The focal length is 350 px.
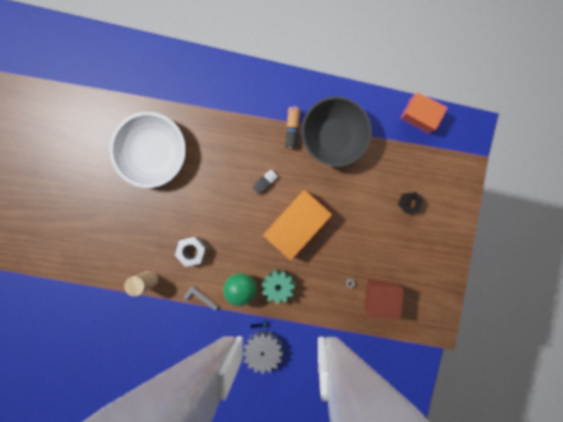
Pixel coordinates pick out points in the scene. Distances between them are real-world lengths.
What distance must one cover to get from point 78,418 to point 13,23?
20.37 inches

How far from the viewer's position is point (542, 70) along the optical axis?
103.0 cm

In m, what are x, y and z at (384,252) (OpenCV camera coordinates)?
(0.134, 0.053, 0.443)

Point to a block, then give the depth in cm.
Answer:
(296,224), 42.4 cm

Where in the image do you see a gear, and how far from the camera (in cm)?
[275, 289], 43.8 cm

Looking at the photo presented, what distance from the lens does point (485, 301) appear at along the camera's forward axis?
105.5 centimetres

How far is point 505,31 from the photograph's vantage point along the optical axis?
1.038 m

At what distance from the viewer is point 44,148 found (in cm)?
47.8

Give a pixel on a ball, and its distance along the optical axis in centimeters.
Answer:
(239, 289), 42.0 centimeters

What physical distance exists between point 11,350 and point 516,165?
125.6 cm

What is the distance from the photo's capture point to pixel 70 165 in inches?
18.72

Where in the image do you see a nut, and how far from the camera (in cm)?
[183,252], 45.5 cm

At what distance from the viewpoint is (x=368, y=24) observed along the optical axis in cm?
107.3

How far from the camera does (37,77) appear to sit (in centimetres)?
47.8

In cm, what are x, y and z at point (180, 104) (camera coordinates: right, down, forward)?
(-12.7, -13.8, 46.2)

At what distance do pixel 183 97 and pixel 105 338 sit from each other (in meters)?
0.328

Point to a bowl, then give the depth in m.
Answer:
[335,130], 0.442 m

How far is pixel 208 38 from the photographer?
1.115 m

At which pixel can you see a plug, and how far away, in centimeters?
(264, 182), 44.7 centimeters
